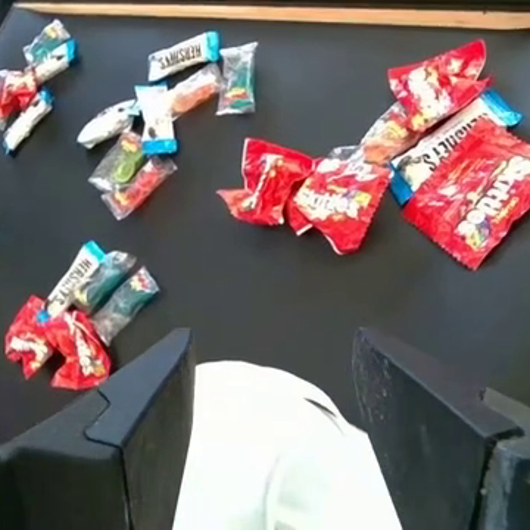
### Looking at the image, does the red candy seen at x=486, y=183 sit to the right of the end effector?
yes

